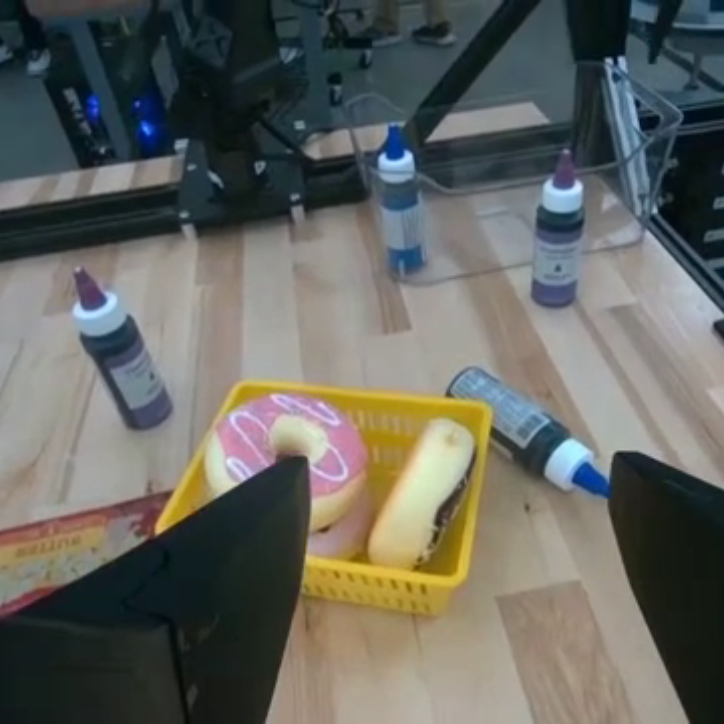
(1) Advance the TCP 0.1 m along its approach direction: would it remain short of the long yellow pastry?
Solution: Yes.
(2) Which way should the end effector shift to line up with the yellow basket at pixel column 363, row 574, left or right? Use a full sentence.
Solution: Measured against the claw, the yellow basket lies left.
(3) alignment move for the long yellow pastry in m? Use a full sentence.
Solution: Aligning the claw with the long yellow pastry in the end effector's frame takes 0.003 m to the left and 0.101 m down.
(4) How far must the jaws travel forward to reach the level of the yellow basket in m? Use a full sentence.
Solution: The yellow basket lies ahead of the gripper tips, along the gripper axis, by 0.150 m.
